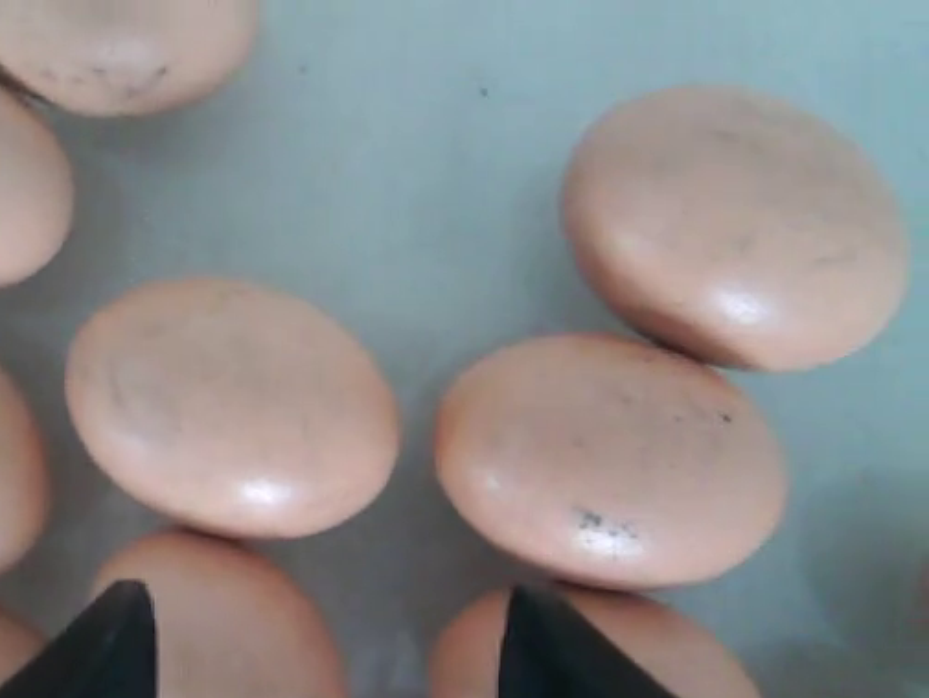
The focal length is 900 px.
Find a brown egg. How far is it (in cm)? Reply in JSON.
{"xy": [738, 231], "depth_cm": 13.8}
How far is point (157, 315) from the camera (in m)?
0.137
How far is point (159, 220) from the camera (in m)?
0.185
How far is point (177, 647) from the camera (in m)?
0.137
